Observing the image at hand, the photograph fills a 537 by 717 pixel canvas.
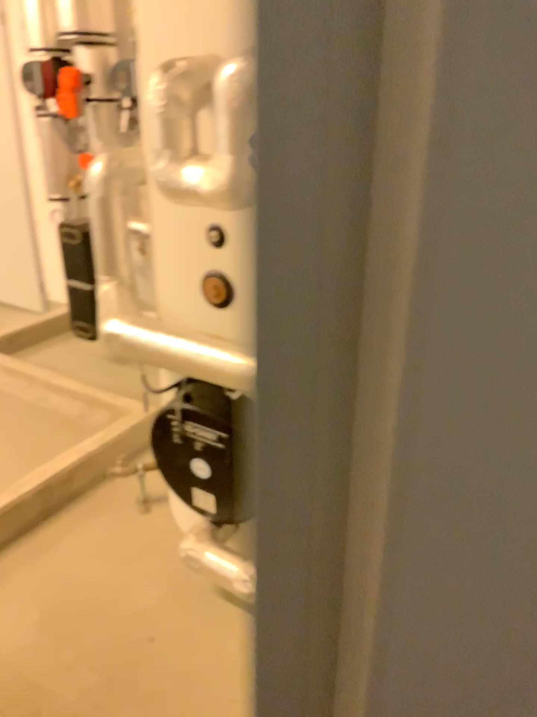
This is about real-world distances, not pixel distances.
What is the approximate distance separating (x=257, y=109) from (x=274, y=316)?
0.97m

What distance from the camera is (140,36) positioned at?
1.55m

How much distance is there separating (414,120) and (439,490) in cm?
8

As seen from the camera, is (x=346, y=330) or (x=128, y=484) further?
(x=128, y=484)

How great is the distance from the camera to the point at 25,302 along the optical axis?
3881 mm

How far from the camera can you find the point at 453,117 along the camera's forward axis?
4.3 inches

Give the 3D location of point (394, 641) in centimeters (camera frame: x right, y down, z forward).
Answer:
(3, 7, 15)

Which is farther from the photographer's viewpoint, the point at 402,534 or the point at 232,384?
the point at 232,384

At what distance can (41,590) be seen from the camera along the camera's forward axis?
70.9 inches

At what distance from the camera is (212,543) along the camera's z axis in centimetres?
174

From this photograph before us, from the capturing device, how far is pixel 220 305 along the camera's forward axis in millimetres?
1568

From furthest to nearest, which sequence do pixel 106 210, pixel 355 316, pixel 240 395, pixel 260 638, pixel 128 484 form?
1. pixel 128 484
2. pixel 106 210
3. pixel 240 395
4. pixel 260 638
5. pixel 355 316

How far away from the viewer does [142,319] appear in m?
1.59

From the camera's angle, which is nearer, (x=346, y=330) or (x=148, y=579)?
(x=346, y=330)

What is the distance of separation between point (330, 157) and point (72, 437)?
104 inches

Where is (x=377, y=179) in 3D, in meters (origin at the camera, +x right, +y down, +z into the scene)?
(0.02, -0.04, 0.13)

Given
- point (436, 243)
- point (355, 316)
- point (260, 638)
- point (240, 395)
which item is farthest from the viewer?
point (240, 395)

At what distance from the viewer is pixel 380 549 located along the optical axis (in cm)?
15

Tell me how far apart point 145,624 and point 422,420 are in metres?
1.77

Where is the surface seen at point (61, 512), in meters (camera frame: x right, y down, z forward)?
(-0.73, 0.57, 2.13)

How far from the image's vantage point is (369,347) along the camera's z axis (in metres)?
0.15

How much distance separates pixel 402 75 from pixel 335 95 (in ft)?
0.06

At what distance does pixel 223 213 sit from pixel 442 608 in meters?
1.40
